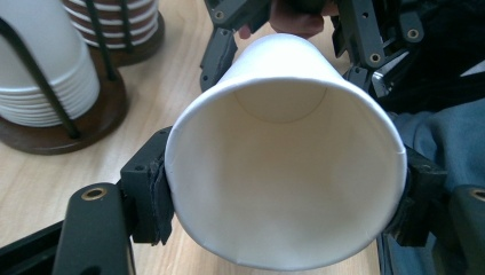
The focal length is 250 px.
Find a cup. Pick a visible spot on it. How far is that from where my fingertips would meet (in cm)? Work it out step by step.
Where the fingertips would meet: at (263, 154), depth ≈ 11.4 cm
Cup: at (286, 172), depth ≈ 11.1 cm
Ahead = object depth - fingertip depth = 11.1 - 11.4 = -0.3 cm
Right of the fingertips ≈ 1.0 cm
Down from the fingertips ≈ 0.8 cm
Straight-line distance = √(ahead² + right² + down²) = √((-0.3)² + 1.0² + 0.8²) = 1.3 cm
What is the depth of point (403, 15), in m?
0.13
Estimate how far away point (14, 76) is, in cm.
15.0
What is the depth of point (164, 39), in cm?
28.5
